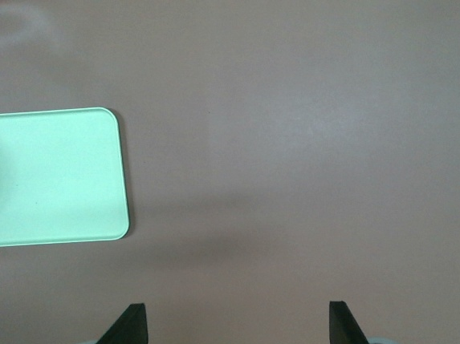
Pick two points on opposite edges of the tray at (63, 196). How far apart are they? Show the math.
Physical span ≈ 26.6 cm
Edge pixels: (57, 111), (65, 242)
Span in pixels = √((65 − 57)² + (242 − 111)²) = 131 px
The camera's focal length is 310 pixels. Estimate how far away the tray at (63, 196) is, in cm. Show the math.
Distance from the camera = focal length × physical span ÷ span in pixels = 310 × 26.6 ÷ 131 = 62.9 cm
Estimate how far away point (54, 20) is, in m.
0.59
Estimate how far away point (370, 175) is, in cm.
61.6
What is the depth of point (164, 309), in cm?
65.8
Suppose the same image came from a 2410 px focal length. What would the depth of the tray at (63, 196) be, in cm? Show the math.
Distance from the camera = focal length × physical span ÷ span in pixels = 2410 × 26.6 ÷ 131 = 489.4 cm
